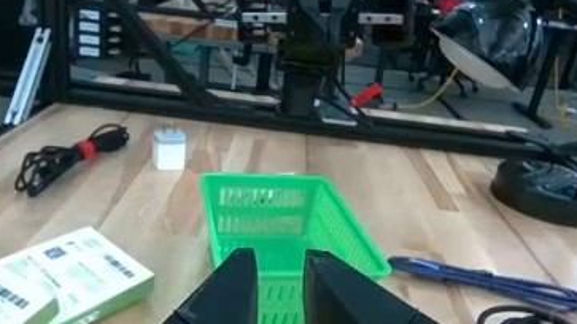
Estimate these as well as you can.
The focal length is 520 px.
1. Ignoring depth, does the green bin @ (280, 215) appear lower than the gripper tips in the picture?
No.
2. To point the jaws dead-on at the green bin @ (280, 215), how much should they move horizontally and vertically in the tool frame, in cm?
Go 2.4cm right and 12.9cm down.
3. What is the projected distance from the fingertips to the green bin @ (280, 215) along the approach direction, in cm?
Still 32.5cm.
